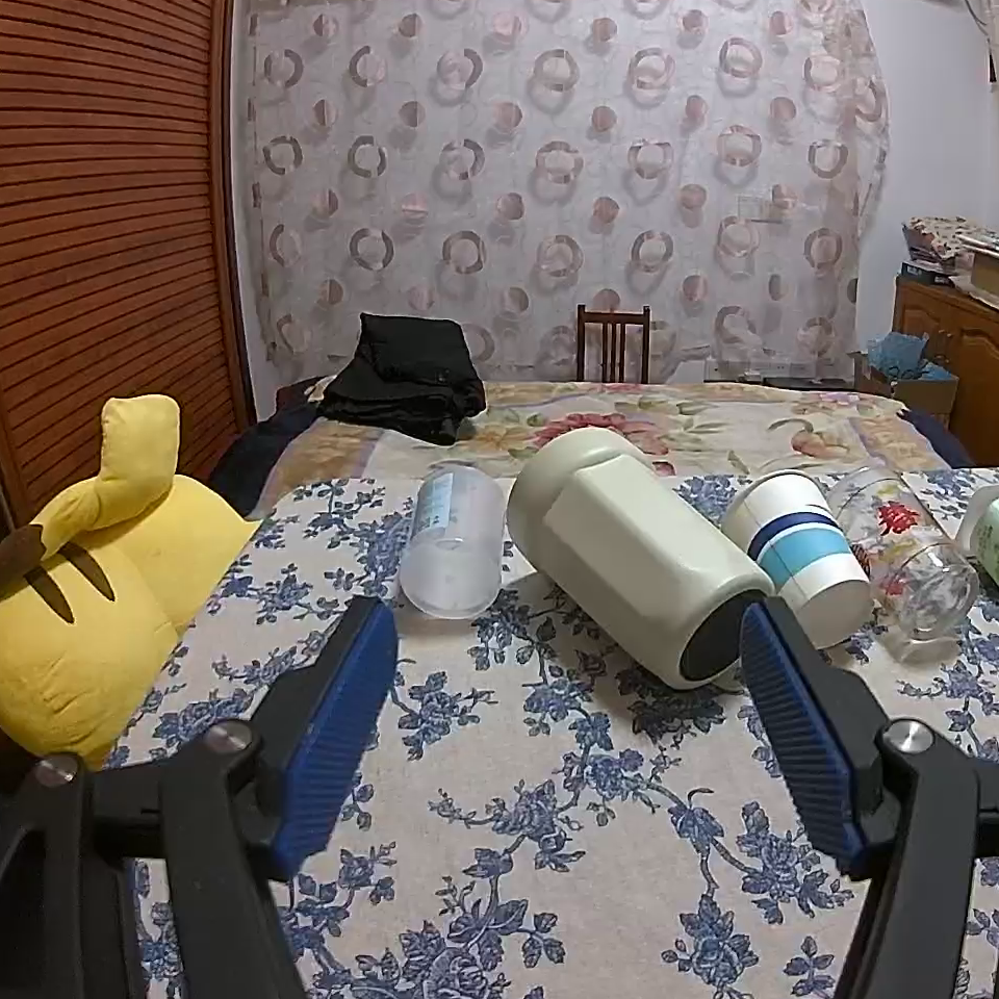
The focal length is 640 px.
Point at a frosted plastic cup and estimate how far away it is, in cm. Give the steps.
Location: (452, 561)
Endpoints: (411, 531), (501, 553)
Size in the image = sqrt((501 - 411)**2 + (553 - 531)**2) = 93 px
Real size ~ 4.9 cm
Depth = focal length * real size / size in the image = 640 * 4.9 / 93 = 33.7 cm
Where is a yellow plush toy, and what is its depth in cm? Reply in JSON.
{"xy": [87, 594], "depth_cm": 46.0}
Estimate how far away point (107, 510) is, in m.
0.508
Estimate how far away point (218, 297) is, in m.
1.116
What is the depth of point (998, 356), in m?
1.568
